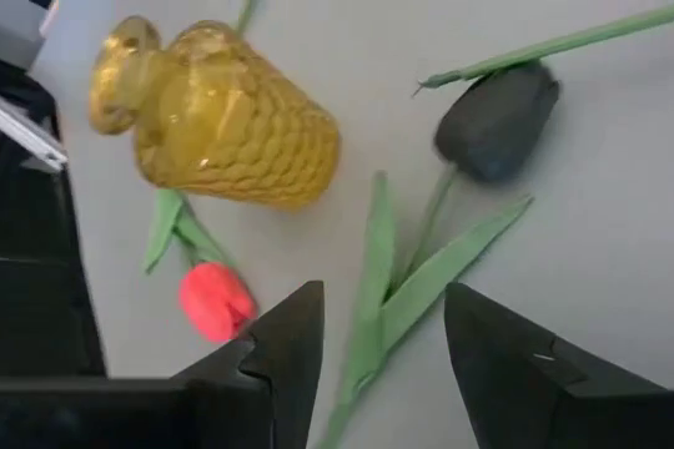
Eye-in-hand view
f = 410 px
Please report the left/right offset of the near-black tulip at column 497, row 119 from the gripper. Approximately 39 millimeters to the right.
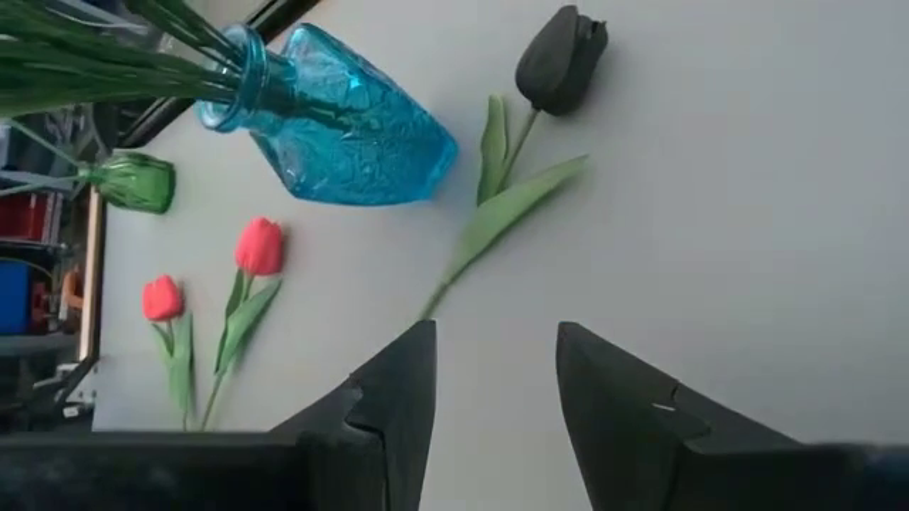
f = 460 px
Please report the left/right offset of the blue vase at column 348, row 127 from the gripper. Approximately 60 millimeters to the left.
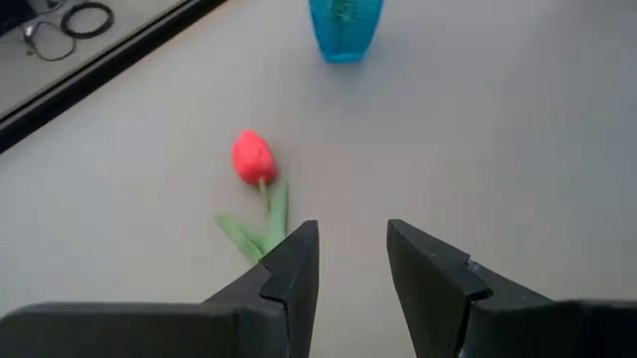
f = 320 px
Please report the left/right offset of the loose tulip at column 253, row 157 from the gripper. Approximately 65 millimeters to the left.
